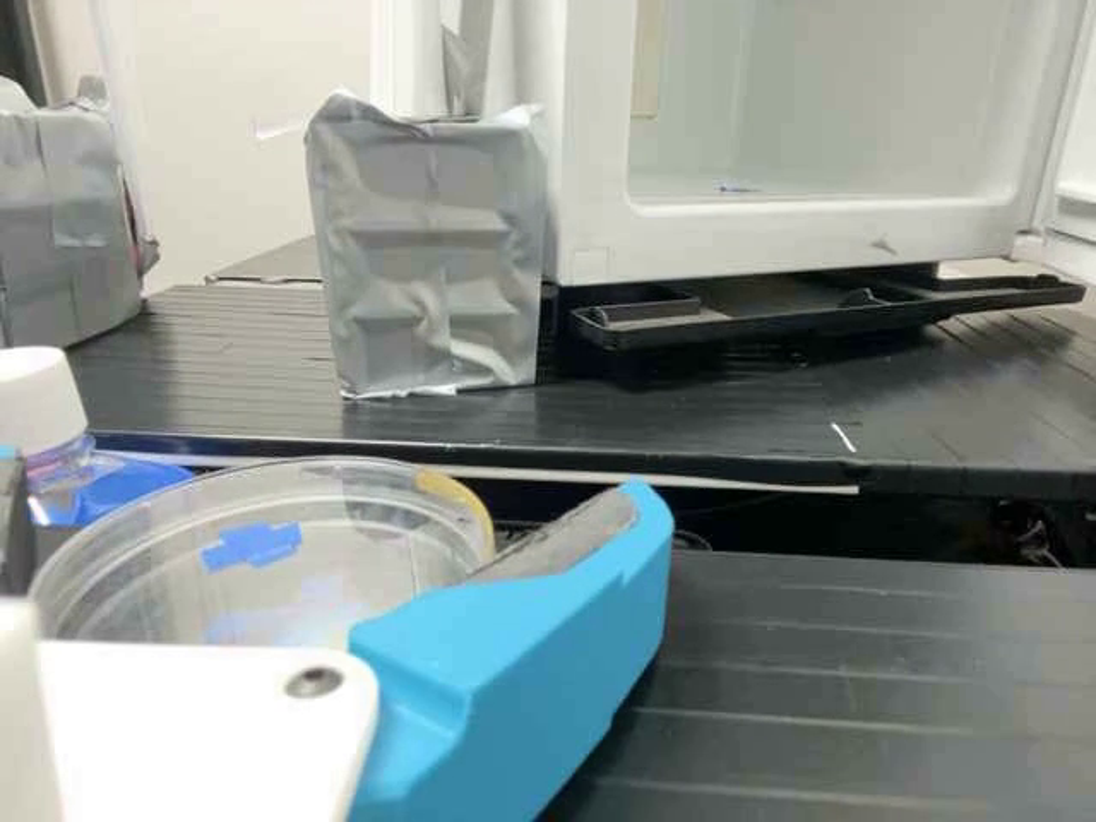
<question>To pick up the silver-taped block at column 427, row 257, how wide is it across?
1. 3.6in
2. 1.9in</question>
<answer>1</answer>
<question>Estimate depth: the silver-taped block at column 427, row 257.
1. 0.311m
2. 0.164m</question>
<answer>1</answer>
